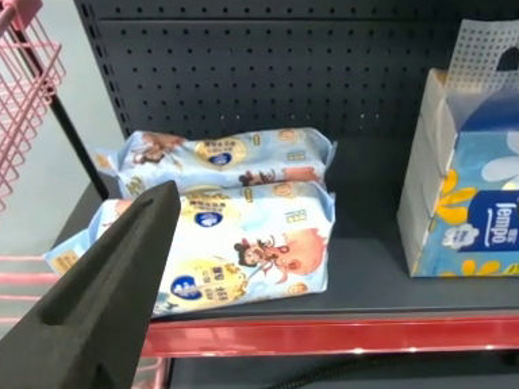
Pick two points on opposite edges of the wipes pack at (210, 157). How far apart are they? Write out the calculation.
True size ≈ 25.8 cm
Endpoints: (98, 167), (334, 147)
Size in pixels = √((334 - 98)² + (167 - 147)²) = 237 px
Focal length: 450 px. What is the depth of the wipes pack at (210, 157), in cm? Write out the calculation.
Distance from the camera = focal length · true size / size in pixels = 450 · 25.8 / 237 = 49.0 cm
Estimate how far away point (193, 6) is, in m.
0.506
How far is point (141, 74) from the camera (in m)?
0.572
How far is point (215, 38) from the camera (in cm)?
53.6
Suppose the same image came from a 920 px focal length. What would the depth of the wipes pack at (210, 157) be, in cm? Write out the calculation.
Distance from the camera = focal length · true size / size in pixels = 920 · 25.8 / 237 = 100.2 cm
